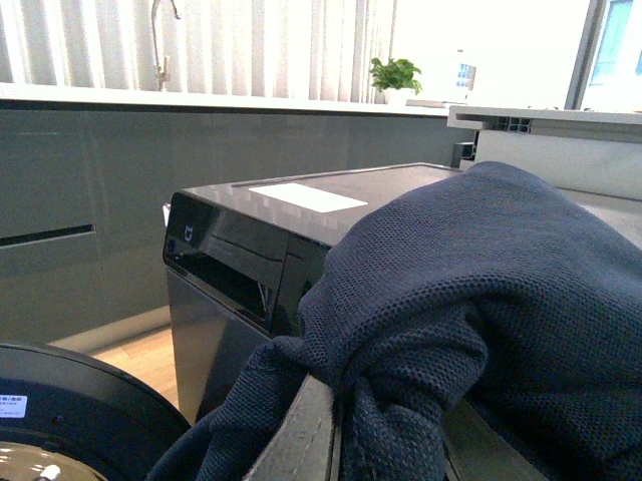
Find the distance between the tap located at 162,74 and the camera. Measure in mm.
That's 1698 mm.
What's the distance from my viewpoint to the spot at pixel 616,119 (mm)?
The spot at pixel 616,119 sits about 582 mm away.
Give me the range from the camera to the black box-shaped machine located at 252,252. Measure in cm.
It's about 37.2 cm away.
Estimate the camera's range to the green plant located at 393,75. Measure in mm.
2314 mm or so.
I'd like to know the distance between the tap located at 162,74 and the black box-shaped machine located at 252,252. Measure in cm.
Estimated: 163.8 cm.
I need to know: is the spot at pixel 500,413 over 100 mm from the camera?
No.
